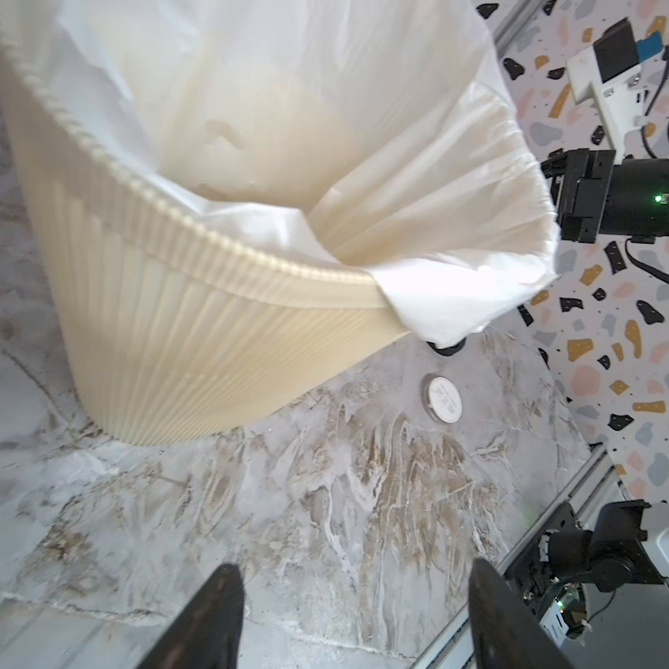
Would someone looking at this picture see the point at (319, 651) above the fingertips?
no
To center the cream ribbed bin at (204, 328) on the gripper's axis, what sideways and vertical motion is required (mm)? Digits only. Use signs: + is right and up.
-53, 37
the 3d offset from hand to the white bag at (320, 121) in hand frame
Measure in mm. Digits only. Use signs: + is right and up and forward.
-31, 108, 313
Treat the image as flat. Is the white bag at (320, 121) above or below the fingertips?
above
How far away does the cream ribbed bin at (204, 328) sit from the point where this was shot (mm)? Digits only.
134
